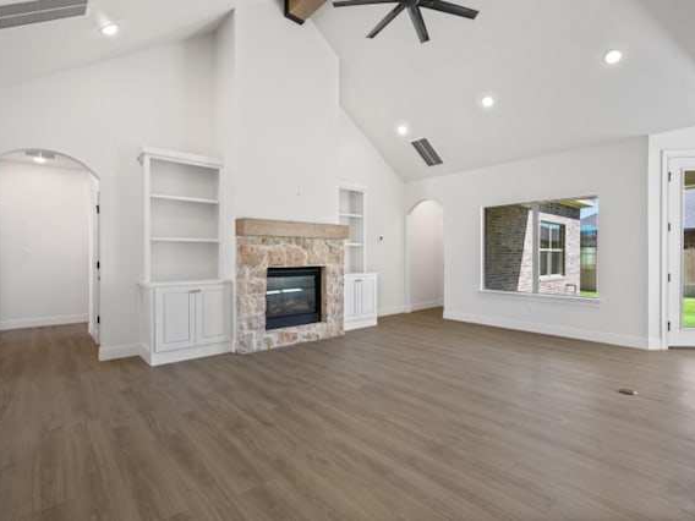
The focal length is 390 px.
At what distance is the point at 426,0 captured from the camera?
3.63m

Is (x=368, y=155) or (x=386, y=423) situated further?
(x=368, y=155)

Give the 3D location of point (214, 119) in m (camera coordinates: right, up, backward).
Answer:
(-1.85, 1.98, -5.55)

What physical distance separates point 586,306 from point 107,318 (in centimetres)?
634

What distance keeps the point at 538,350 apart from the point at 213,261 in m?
4.48

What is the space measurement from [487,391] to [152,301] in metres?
3.65

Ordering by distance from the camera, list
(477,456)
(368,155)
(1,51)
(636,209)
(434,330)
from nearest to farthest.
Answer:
1. (477,456)
2. (1,51)
3. (636,209)
4. (434,330)
5. (368,155)

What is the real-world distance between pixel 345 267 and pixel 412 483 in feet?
17.2

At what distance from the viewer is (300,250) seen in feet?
18.1

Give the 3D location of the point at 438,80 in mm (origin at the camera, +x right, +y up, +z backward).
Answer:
(1349, 2660, -5691)

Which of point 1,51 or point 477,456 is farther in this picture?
point 1,51

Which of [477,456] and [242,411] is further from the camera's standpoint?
[242,411]

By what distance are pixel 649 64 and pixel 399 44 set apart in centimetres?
305

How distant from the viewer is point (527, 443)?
2.48 m

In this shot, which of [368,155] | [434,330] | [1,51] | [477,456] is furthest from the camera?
[368,155]

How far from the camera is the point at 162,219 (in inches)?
200

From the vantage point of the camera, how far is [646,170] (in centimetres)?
486

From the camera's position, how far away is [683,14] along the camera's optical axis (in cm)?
364

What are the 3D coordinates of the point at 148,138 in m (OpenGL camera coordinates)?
(-2.55, 1.56, -5.13)

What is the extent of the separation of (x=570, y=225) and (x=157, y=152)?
573cm

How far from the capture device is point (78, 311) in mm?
7208

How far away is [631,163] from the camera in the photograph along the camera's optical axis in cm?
499

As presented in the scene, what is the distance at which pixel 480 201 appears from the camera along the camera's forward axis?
22.4ft
